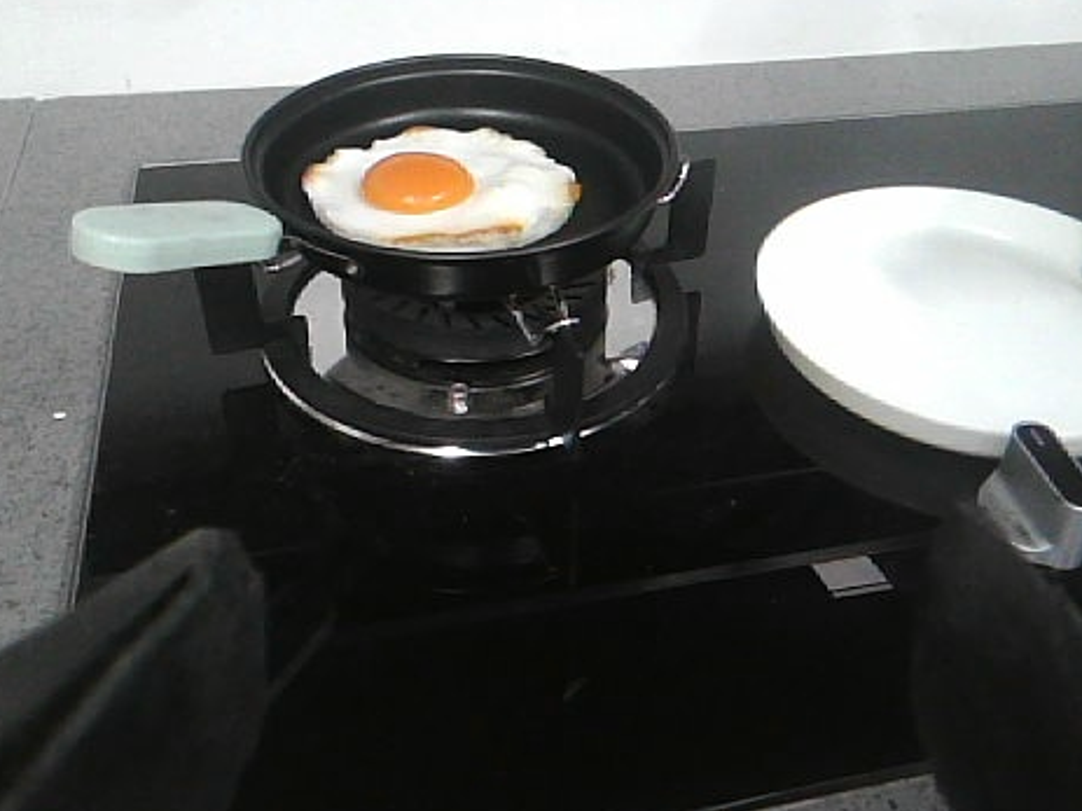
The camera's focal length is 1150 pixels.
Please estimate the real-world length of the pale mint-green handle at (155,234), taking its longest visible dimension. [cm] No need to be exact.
6 centimeters
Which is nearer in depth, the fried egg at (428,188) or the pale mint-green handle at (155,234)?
The pale mint-green handle
